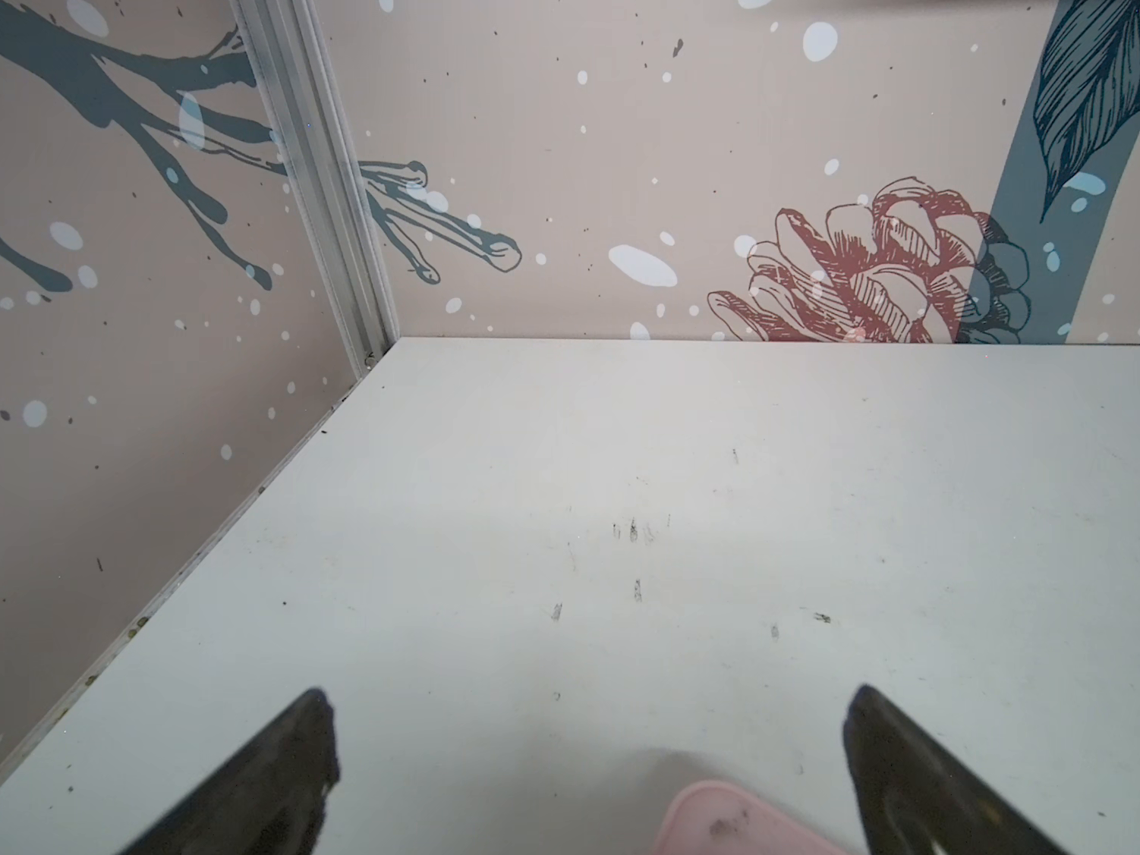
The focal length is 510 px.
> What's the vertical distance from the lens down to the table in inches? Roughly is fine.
~8 inches.
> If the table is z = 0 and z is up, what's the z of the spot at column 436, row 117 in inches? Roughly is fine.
~7 inches.
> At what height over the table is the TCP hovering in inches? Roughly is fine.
~4 inches.
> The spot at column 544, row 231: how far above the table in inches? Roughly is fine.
~3 inches.
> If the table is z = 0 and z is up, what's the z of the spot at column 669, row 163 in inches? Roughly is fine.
~5 inches.
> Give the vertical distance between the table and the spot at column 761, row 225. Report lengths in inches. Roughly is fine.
~3 inches.
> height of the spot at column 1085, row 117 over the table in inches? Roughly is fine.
~6 inches.
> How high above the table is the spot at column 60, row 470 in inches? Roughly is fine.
~2 inches.
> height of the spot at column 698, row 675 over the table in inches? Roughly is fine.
~0 inches.
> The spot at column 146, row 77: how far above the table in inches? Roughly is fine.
~8 inches.
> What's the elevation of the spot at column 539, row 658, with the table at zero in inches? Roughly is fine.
~0 inches.
